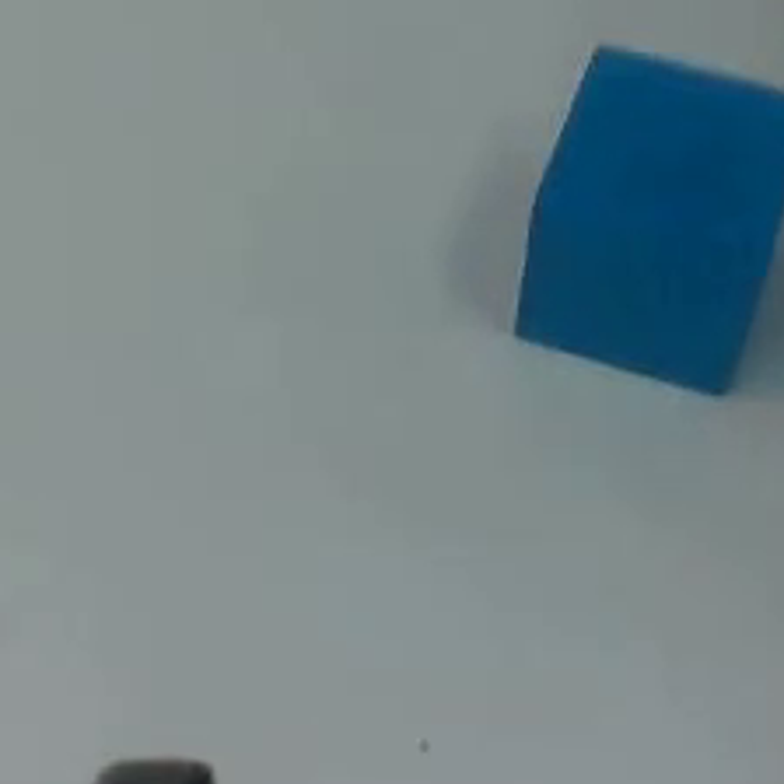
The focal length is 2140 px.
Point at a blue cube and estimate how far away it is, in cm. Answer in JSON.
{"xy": [663, 197], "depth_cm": 44.3}
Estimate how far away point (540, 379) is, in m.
0.476
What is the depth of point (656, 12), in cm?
54.6
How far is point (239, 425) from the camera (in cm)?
47.0
